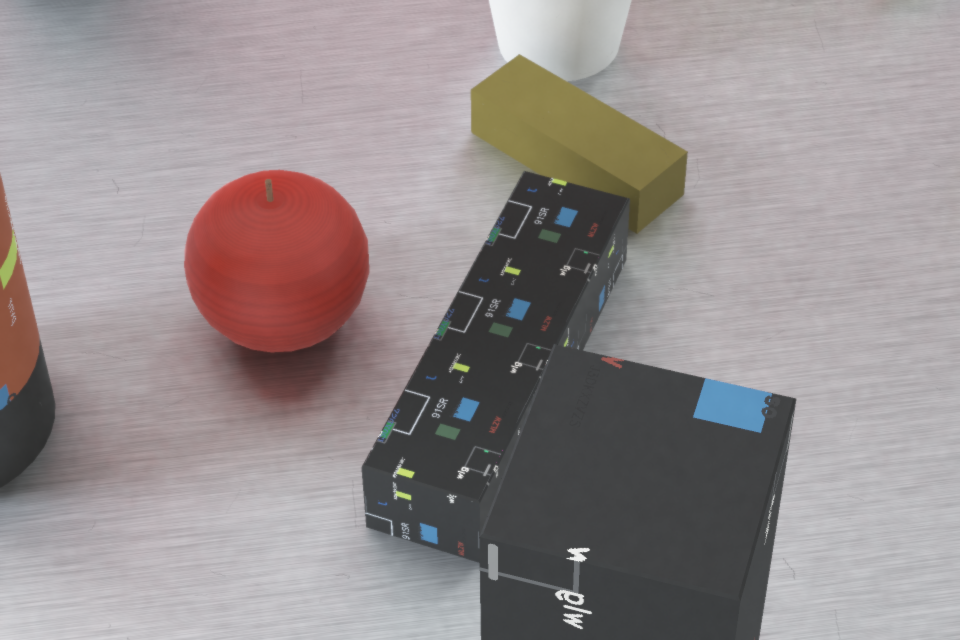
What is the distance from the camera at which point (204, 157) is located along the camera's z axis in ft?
3.13

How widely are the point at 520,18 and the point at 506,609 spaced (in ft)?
1.46

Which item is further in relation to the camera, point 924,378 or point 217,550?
point 924,378

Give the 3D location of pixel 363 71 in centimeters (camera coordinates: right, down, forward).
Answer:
(-5.5, -11.6, 99.2)

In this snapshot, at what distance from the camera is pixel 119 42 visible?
1008mm

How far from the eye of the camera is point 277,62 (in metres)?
1.00

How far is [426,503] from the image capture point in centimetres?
78.5

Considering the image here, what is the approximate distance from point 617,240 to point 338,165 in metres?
0.14

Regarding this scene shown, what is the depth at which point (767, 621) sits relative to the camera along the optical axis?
78.1 centimetres

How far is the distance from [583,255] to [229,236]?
0.14 m

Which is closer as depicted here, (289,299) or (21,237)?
(289,299)

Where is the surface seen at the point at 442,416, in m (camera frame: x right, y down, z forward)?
(-0.014, 0.036, 0.799)

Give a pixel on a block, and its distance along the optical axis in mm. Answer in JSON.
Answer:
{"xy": [577, 138], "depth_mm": 921}

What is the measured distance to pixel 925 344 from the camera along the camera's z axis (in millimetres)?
873

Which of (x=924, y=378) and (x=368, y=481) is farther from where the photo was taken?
(x=924, y=378)

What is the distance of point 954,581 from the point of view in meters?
0.79

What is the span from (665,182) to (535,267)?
0.305 feet

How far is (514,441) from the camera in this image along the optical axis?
2.618ft
